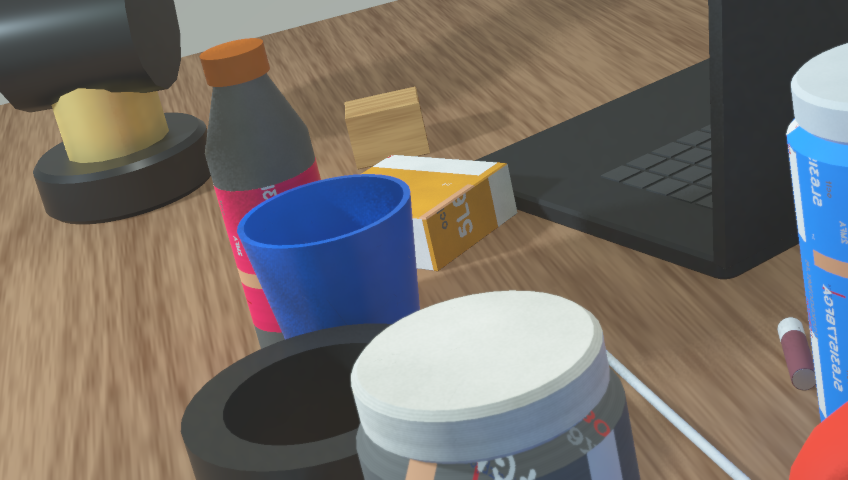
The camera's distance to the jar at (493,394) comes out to 33.8 cm.
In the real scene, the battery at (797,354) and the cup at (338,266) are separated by 19.1 cm, point to point.
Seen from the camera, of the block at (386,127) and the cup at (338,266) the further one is the block.
